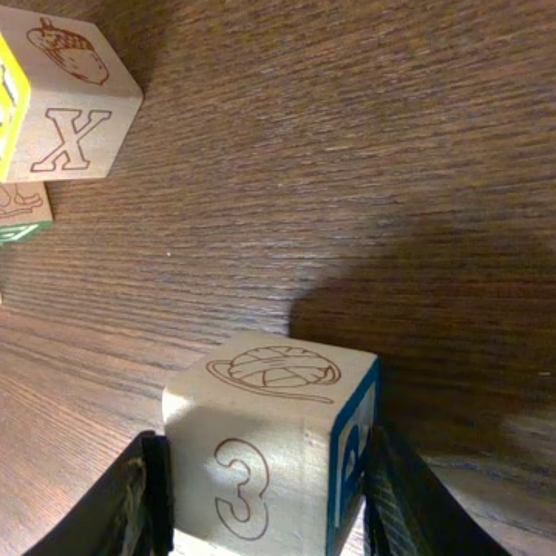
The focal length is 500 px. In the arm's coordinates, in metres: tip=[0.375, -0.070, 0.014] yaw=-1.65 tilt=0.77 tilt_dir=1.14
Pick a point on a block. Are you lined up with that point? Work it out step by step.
Block: at (272, 402)
Spot straight below the gripper: (249, 456)
Gap right in the picture ≈ 0.009 m
Gap up in the picture ≈ 0.016 m
Picture right, in the arm's axes = (cos(yaw), sin(yaw)) = (cos(-1.65), sin(-1.65)) = (-0.079, -0.997)
Picture up, in the arm's axes = (-sin(yaw), cos(yaw)) = (0.997, -0.079)
Move = gap right × picture right + gap up × picture up = 0.009 × (-0.079, -0.997) + 0.016 × (0.997, -0.079) = (0.015, -0.010) m
New position = tip + move = (0.375, -0.070) + (0.015, -0.010) = (0.390, -0.080) m
Length of the move = √(0.015² + (-0.010)²) = 0.018 m
Lined up (within 0.02 m)? 0.018 < 0.02, so yes
